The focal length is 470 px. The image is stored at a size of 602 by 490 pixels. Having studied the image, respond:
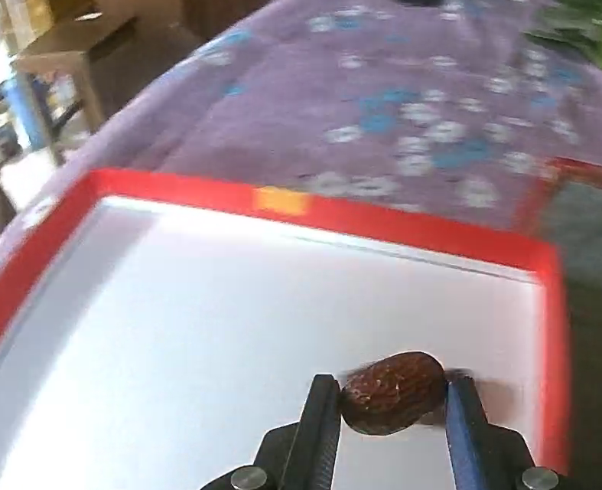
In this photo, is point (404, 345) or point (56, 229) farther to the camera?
point (56, 229)

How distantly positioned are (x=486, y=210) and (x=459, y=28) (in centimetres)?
25.8

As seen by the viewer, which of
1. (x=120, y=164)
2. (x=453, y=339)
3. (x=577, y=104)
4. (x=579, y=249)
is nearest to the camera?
(x=453, y=339)

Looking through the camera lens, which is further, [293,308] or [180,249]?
[180,249]

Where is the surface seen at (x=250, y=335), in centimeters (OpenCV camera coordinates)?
(-2.3, 3.9, 20.2)

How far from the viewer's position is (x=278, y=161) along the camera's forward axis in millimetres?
292

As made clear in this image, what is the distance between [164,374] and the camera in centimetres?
19.2

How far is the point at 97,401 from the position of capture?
18.4 centimetres

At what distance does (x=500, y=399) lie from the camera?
17.1 centimetres

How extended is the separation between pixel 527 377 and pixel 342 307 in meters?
0.09

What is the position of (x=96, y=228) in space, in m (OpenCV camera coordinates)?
(-0.119, -0.011, 0.255)

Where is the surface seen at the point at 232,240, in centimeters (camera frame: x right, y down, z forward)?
(-3.5, -0.3, 24.1)

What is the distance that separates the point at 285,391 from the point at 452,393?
91 mm

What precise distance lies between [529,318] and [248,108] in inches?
9.39

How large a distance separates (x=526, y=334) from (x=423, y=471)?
0.08 m

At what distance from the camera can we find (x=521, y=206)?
0.823 ft

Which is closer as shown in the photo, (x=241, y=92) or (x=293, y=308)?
(x=293, y=308)

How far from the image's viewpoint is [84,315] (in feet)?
0.71

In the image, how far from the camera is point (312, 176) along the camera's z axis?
0.922 ft

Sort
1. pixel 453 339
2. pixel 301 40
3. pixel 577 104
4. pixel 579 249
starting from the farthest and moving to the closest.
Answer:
pixel 301 40 → pixel 577 104 → pixel 579 249 → pixel 453 339

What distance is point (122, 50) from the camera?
118.0 cm

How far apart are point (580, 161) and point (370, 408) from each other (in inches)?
9.72

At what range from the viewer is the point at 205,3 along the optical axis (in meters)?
1.35
